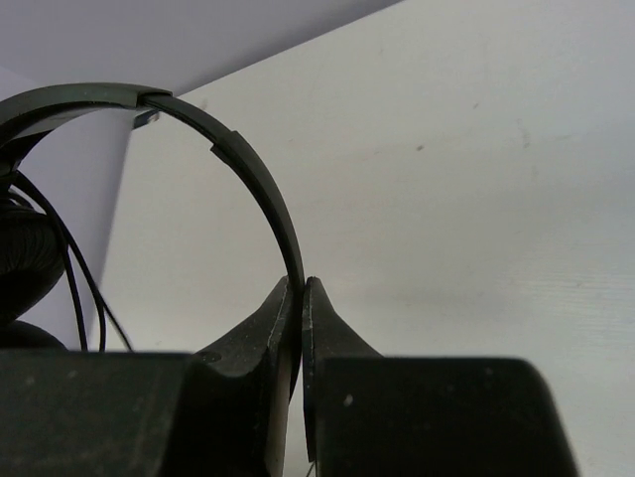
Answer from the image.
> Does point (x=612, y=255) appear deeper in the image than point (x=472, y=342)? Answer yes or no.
No.
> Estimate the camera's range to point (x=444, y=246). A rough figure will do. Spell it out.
Sixteen inches.
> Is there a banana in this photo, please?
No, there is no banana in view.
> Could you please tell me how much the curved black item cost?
Sorry, the photo can't show its price.
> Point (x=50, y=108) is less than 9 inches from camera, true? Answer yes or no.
Yes.
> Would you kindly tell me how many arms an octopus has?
An octopus has eight arms.
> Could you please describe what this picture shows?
A dark curved band with thin cables and a dark padded part at the left, which looks like a pair of headphones, is seen close up above dark gripper fingers, with a pale, lightly marked surface behind.
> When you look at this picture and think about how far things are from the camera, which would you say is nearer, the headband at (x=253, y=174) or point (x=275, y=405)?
Point (x=275, y=405).
